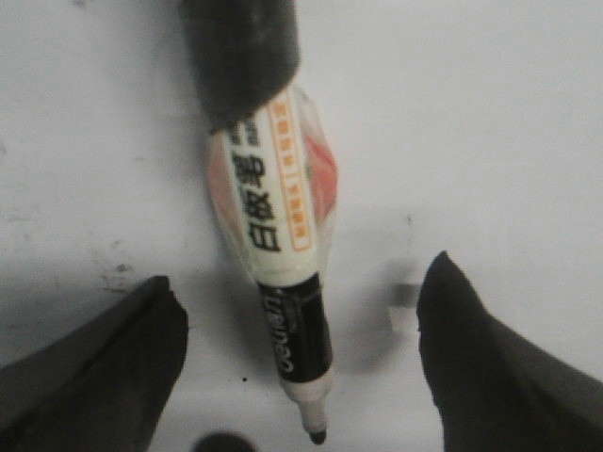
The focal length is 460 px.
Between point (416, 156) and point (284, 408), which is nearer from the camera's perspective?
point (416, 156)

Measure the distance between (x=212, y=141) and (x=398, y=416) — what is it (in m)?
0.113

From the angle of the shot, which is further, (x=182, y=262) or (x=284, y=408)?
(x=284, y=408)

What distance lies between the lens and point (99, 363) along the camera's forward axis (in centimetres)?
7.6

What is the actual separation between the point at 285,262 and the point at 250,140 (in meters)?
0.027

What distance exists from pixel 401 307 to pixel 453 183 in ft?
0.132

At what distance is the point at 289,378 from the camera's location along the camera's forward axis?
10.8 centimetres

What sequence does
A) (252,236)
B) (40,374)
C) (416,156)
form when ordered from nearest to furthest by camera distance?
(40,374) → (252,236) → (416,156)

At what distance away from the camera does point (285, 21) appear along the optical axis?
0.077 m

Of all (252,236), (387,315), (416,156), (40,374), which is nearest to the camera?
(40,374)

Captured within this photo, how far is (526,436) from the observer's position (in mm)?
68

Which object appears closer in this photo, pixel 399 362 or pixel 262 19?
pixel 262 19

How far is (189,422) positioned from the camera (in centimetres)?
14.8

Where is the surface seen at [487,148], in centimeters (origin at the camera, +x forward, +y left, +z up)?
(11.6, -4.6, 1.4)

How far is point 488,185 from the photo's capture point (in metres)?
0.120

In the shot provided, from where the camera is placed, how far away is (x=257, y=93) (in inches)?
3.10

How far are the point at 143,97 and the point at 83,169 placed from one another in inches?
0.94

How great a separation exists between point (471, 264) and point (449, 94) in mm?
49

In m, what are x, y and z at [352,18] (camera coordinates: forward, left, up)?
(0.102, -0.011, 0.041)

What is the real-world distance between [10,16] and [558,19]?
118 mm

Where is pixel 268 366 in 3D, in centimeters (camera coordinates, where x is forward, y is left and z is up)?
(14.1, 1.0, -4.9)

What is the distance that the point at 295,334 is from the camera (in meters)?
0.102

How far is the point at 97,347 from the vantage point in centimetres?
7.9
